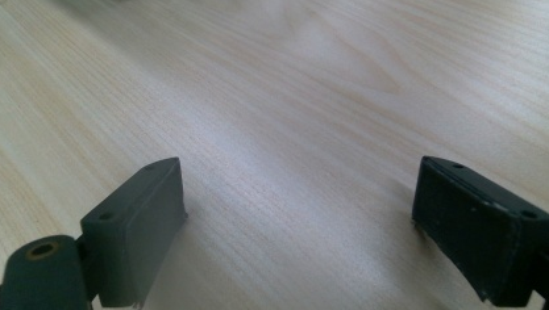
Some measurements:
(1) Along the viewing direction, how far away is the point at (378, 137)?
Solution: 0.136 m.
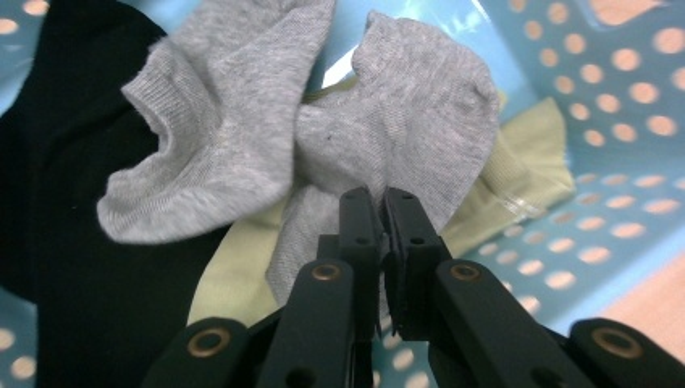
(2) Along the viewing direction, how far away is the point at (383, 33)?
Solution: 0.141 m.
